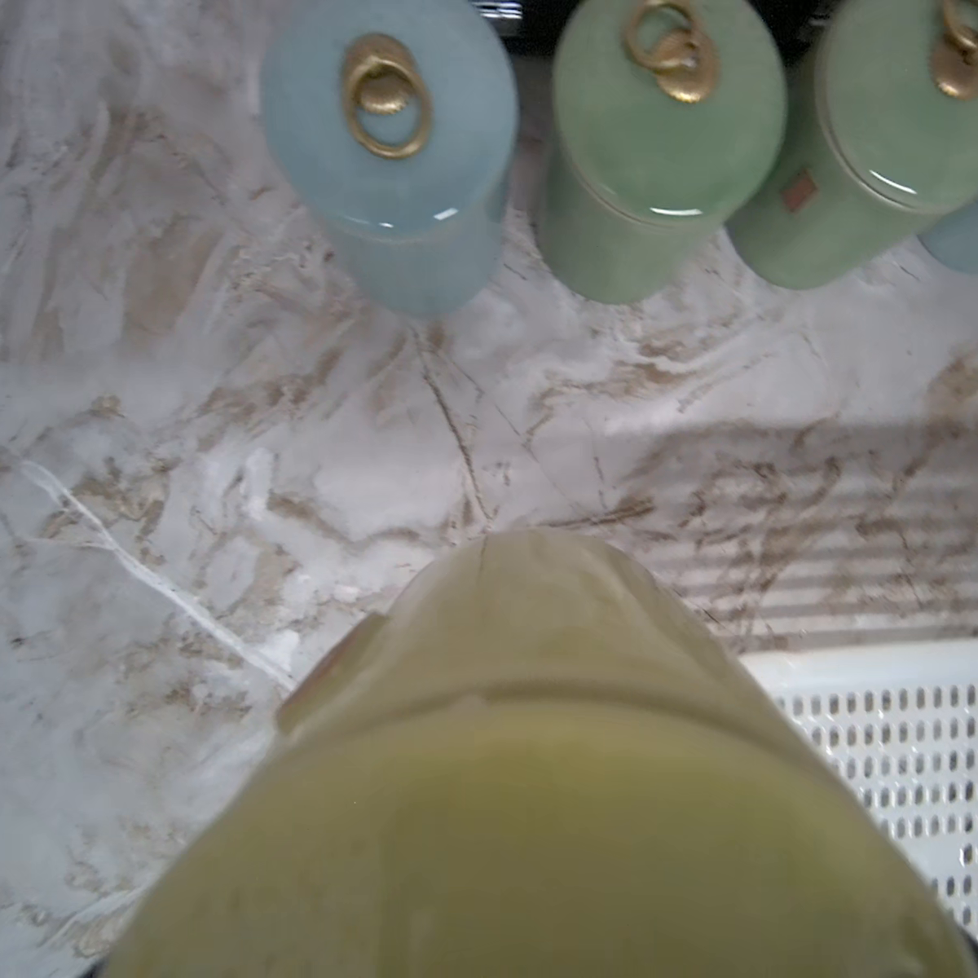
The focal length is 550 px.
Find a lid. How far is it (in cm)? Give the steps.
Location: (435, 63)
Endpoints: (262, 118), (516, 118)
Size in pixels = 516 - 262 = 254 px
Real size ≈ 7.7 cm
Distance from the camera = focal length × real size / size in pixels = 550 × 7.7 / 254 = 16.7 cm
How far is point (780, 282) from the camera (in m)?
0.265
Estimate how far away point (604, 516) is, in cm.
26.7
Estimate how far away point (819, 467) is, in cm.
27.8
